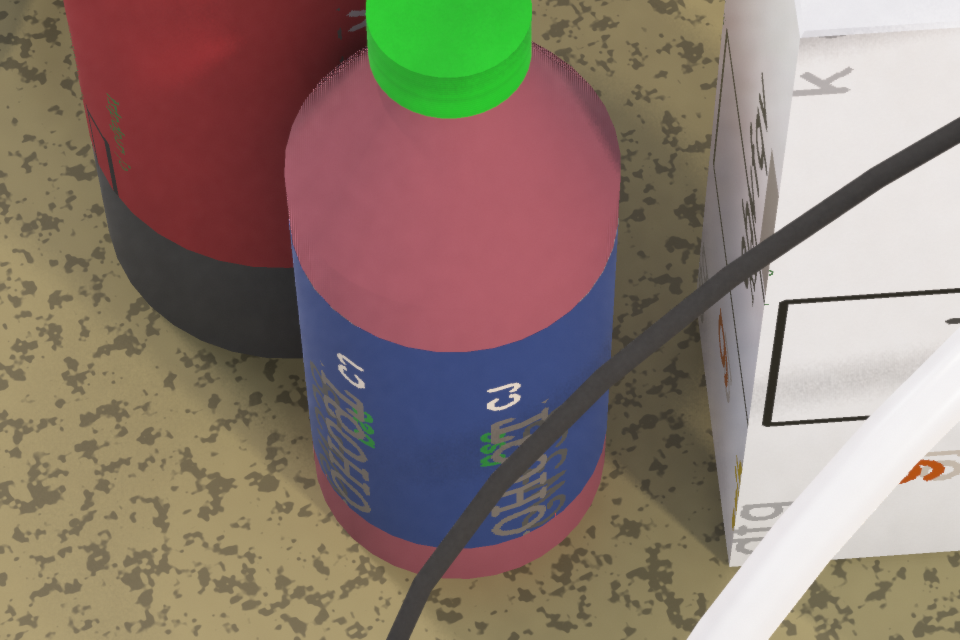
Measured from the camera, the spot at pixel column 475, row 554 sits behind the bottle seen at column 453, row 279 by 94mm.
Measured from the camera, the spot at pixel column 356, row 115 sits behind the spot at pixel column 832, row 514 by 144mm.
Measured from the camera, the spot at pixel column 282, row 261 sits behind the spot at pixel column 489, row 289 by 93mm.
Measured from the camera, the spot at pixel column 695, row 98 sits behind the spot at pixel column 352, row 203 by 167mm.
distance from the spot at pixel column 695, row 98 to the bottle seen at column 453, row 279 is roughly 182mm
